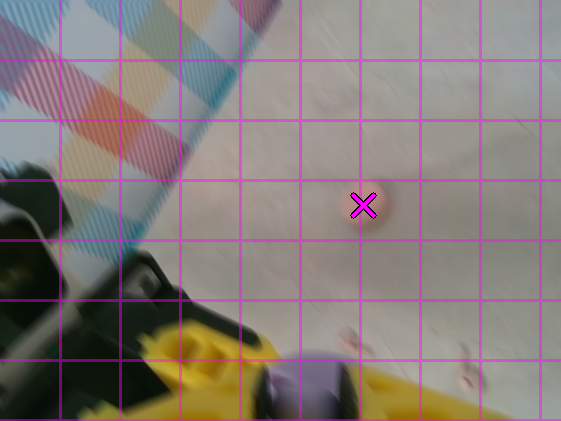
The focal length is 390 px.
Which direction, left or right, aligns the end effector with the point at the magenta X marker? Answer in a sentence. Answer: The point at the magenta X marker lies to the gripper's right.
